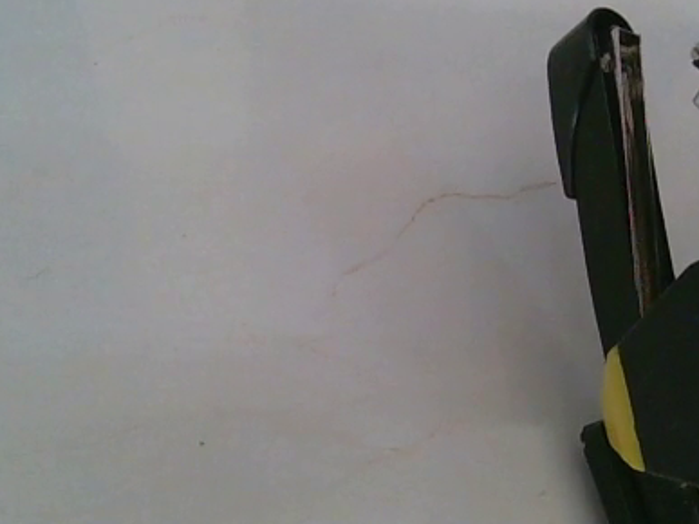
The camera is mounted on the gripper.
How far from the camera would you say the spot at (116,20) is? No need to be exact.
The distance from the camera to the spot at (116,20) is 34cm.
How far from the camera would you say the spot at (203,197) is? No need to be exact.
The distance from the camera to the spot at (203,197) is 29cm.
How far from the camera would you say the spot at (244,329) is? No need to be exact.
The distance from the camera to the spot at (244,329) is 26cm.
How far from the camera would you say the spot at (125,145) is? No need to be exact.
The distance from the camera to the spot at (125,145) is 30cm.
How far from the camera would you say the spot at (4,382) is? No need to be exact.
The distance from the camera to the spot at (4,382) is 24cm.
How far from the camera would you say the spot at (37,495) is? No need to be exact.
The distance from the camera to the spot at (37,495) is 22cm.
